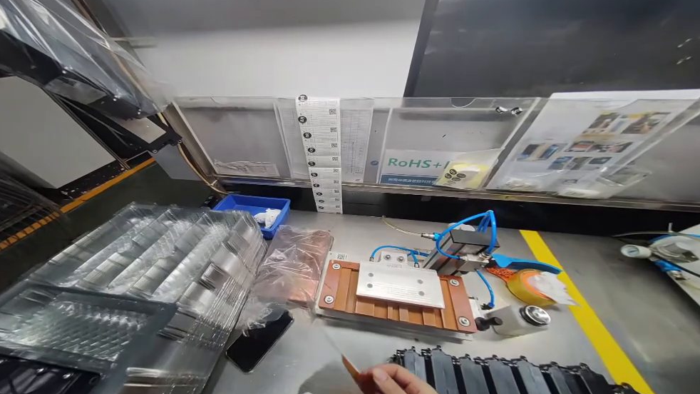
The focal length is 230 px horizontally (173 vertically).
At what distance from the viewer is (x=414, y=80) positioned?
1.490ft

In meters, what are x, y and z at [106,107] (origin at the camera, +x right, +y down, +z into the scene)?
(-0.414, -0.203, 0.339)

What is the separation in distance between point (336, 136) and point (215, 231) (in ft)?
1.396

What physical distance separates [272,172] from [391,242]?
0.473 m

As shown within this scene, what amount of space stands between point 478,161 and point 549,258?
44.9cm

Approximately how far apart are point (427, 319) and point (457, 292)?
9.9cm

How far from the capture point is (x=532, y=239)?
2.471 ft

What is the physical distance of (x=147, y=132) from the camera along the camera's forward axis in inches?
17.73

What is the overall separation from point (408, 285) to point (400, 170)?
0.362 meters

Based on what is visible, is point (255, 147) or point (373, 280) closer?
point (373, 280)

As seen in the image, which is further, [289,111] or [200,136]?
[200,136]

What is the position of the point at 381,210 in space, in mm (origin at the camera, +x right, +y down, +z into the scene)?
(240, 137, 1792)

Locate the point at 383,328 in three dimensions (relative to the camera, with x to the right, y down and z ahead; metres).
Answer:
(0.073, 0.390, 0.514)

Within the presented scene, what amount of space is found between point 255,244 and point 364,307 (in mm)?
316

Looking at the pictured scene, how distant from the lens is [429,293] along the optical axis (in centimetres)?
47.4

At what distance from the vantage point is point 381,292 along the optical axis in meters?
0.471

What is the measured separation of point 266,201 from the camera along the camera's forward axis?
0.777 meters

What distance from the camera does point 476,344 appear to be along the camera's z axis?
51.5cm

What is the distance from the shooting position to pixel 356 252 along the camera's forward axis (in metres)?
0.667

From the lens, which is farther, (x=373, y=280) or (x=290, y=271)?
(x=290, y=271)

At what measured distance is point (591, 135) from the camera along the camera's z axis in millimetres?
498
